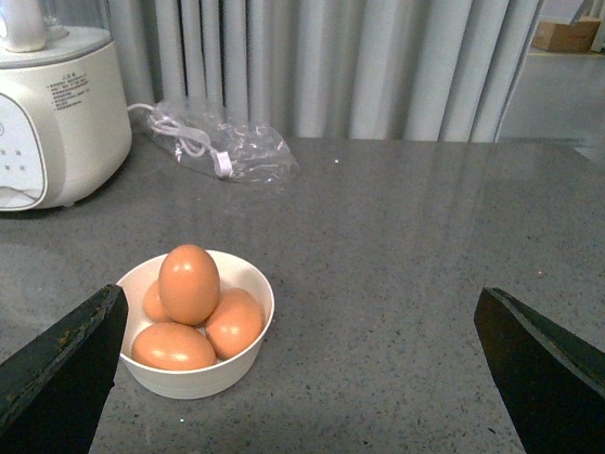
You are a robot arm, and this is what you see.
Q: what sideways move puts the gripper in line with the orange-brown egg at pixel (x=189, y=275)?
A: For the orange-brown egg at pixel (x=189, y=275): 54 millimetres left.
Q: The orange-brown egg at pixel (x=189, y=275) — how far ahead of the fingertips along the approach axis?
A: About 148 millimetres, forward only.
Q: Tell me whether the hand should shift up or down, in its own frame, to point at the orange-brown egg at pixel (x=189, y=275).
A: In the gripper's own frame, the vertical direction toward the orange-brown egg at pixel (x=189, y=275) is down.
